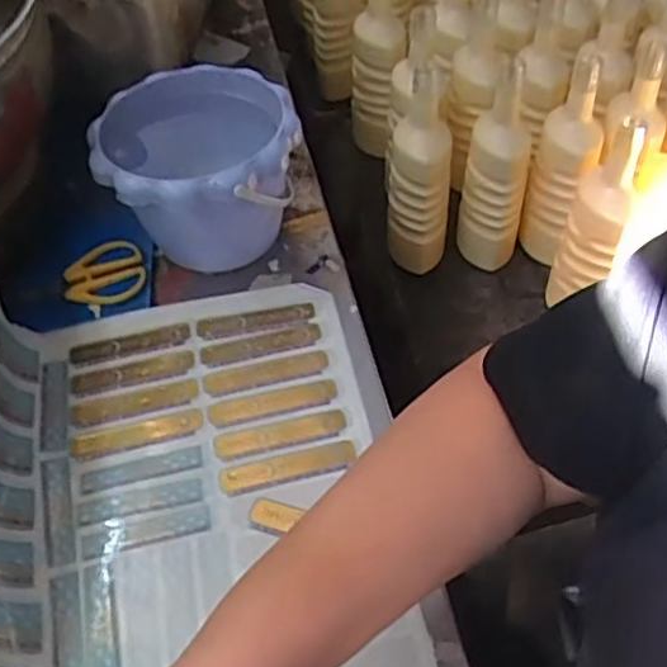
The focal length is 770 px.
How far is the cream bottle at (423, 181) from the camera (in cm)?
90.0
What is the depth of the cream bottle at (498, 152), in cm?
91.4
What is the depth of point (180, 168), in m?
0.565
